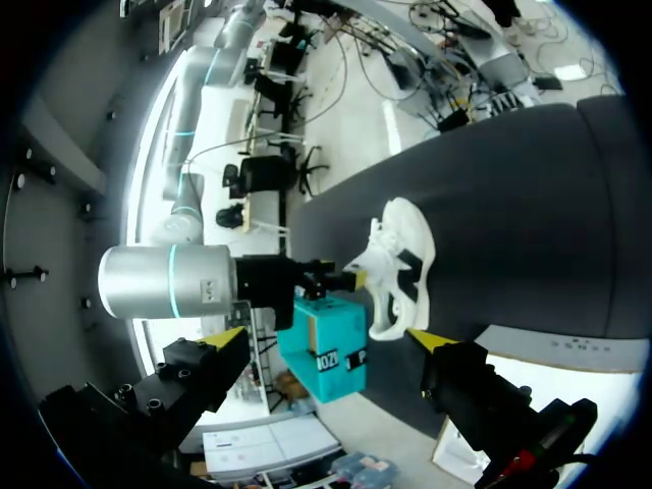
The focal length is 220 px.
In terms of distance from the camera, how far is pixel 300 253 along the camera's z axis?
39.55 inches

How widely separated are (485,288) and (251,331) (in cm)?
291.3

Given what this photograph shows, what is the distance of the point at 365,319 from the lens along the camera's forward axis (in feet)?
1.927

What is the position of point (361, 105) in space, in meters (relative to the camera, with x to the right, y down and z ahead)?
(0.322, -1.405, 1.721)

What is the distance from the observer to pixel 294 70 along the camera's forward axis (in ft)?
11.101

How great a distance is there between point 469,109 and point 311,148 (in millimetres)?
2007

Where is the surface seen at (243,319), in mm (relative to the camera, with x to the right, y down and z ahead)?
(-1149, 943, 2691)

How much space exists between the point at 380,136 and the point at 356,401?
258.6 centimetres

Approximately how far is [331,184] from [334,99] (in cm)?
111.2

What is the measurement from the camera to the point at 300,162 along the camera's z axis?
2.828 metres

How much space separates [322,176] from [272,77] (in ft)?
8.868

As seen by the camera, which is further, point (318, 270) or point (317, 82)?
point (317, 82)

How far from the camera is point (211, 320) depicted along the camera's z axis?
8.213 feet

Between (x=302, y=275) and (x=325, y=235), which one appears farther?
(x=325, y=235)

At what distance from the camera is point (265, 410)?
105.83 inches

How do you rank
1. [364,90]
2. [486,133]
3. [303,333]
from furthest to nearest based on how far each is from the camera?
[364,90] > [303,333] > [486,133]

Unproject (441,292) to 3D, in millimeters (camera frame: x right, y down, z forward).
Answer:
(225, 83, 378)

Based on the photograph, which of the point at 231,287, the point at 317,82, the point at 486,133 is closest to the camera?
the point at 231,287

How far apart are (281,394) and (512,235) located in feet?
12.547

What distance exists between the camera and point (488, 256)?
0.290m

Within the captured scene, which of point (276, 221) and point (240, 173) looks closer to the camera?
point (240, 173)

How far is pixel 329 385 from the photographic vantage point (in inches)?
20.38

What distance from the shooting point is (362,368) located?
1.886ft
